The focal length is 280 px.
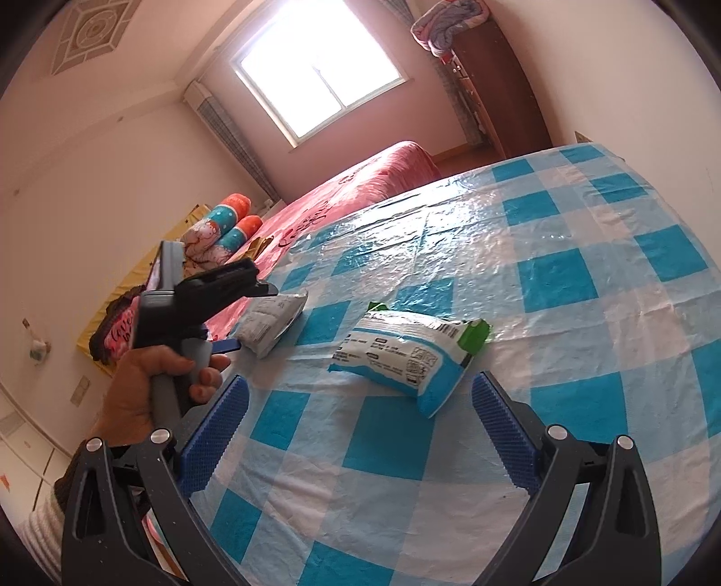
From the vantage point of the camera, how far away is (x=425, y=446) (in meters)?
0.141

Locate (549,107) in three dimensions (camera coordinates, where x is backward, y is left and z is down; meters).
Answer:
(-0.836, -0.871, -0.890)

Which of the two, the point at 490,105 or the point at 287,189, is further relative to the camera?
the point at 287,189

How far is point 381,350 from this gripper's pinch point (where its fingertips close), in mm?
44

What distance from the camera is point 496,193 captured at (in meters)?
0.289

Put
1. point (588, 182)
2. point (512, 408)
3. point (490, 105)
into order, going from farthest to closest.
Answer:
point (490, 105)
point (588, 182)
point (512, 408)

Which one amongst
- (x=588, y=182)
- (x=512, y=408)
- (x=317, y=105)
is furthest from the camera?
(x=317, y=105)

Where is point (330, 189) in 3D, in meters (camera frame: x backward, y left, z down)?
(-1.544, 0.196, -0.644)

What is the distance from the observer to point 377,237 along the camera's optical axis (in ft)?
1.214

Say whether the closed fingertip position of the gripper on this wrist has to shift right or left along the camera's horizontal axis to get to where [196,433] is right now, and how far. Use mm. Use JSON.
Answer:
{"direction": "left", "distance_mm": 54}

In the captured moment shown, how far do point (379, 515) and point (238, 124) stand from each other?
356.3cm

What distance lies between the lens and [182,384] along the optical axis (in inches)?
6.89

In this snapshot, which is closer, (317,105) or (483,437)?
(483,437)

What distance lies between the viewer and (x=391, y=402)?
0.176 metres

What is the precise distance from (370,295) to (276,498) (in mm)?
207

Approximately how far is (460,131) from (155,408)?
9.077 feet

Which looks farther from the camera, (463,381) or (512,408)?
(463,381)

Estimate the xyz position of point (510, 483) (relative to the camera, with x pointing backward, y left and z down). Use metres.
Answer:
(-0.099, -0.072, 0.091)

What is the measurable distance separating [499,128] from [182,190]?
2909 mm

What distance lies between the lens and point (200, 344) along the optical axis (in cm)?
21.6

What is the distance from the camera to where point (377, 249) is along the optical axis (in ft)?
1.127

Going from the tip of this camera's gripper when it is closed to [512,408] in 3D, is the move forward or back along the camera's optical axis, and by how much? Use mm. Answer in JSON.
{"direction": "back", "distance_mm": 50}

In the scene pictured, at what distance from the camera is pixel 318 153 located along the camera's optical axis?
2668 millimetres

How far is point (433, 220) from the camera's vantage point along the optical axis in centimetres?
32.3

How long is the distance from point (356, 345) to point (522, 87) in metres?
1.599

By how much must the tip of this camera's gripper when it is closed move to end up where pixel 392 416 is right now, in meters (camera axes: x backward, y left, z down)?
(-0.039, -0.018, 0.040)

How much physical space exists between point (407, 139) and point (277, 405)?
8.883 feet
